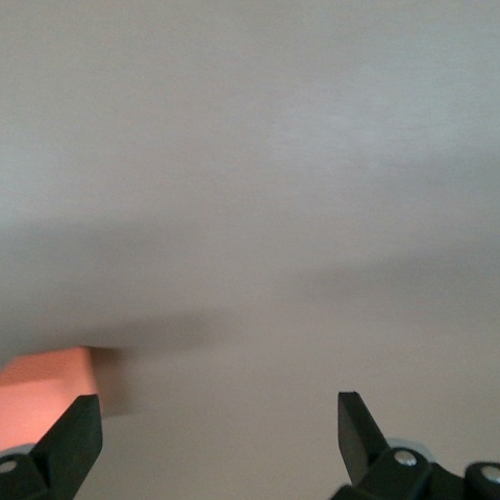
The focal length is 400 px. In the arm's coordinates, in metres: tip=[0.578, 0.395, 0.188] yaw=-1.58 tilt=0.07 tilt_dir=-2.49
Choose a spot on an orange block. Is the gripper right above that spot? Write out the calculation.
Orange block: at (22, 400)
Going straight down, the gripper lands at: (222, 283)
Gap right in the picture ≈ -0.140 m
Gap up in the picture ≈ -0.061 m
Picture right, in the arm's axes = (cos(yaw), sin(yaw)) = (cos(-1.58), sin(-1.58)) = (-0.009, -1.000)
Picture up, in the arm's axes = (-sin(yaw), cos(yaw)) = (1.000, -0.009)
Move = gap right * picture right + gap up * picture up = -0.140 * (-0.009, -1.000) + (-0.061) * (1.000, -0.009) = (-0.060, 0.141) m
Goal = tip + move = (0.578, 0.395) + (-0.060, 0.141) = (0.518, 0.536) m
Length of the move = sqrt((-0.060)^2 + 0.141^2) = 0.153 m
Lined up (within 0.02 m)? 0.153 >= 0.02, so no
